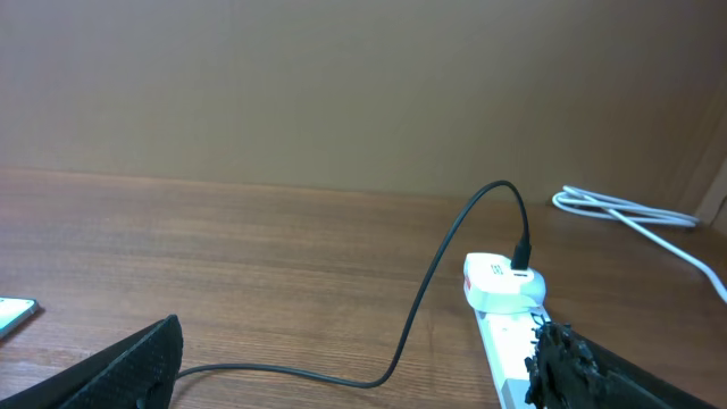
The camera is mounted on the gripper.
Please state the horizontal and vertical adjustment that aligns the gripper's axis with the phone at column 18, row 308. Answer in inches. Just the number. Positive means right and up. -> [-12.3, -6.1]
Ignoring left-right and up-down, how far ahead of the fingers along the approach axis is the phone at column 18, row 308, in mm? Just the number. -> 189
